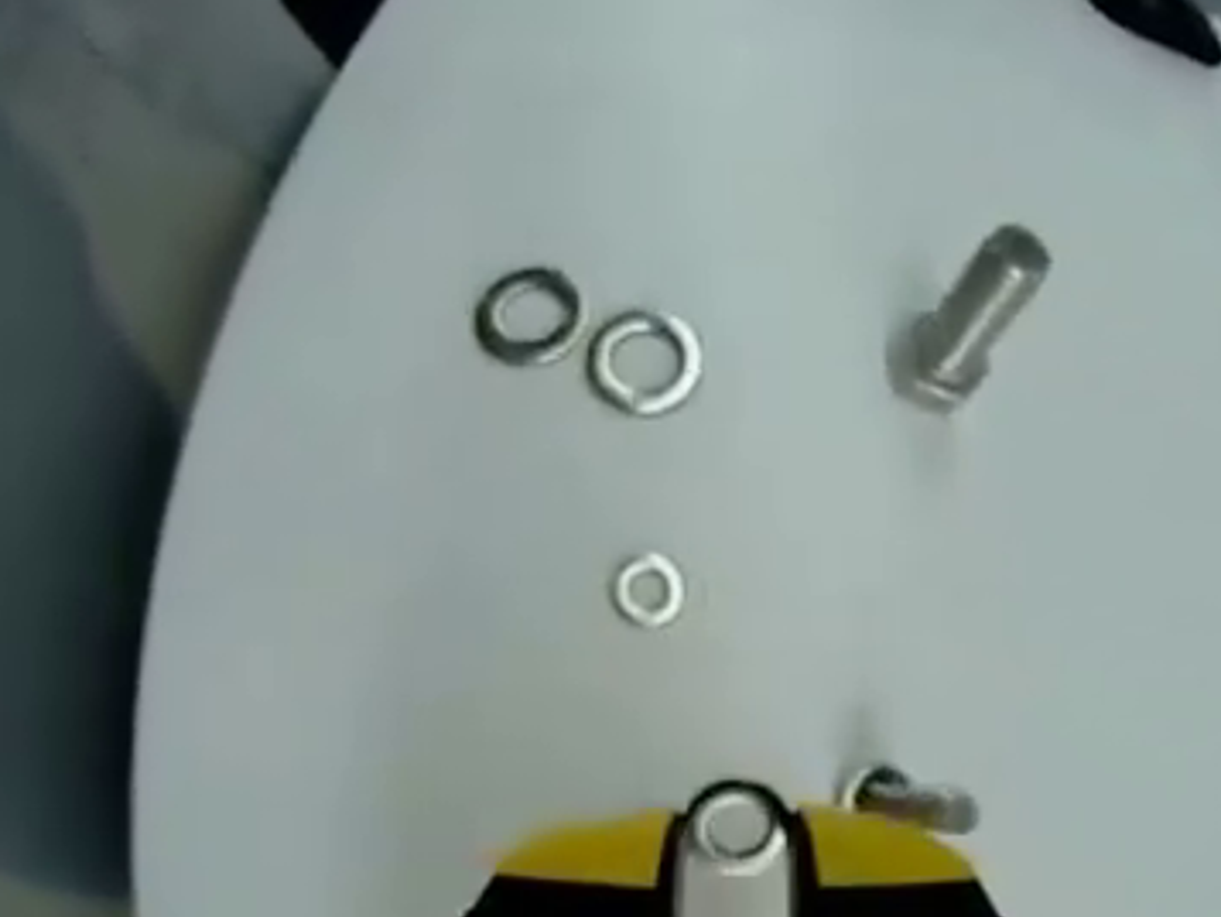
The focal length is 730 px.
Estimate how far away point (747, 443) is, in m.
0.209
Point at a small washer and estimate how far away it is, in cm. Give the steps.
Pixel: (644, 402)
Edge pixels: (589, 364), (699, 364)
Span in the image = 699 - 589 = 110 px
Physical span ≈ 3.3 cm
Depth = focal length × physical span / span in the image = 730 × 3.3 / 110 = 21.9 cm
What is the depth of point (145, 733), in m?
0.158
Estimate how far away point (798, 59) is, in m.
0.276
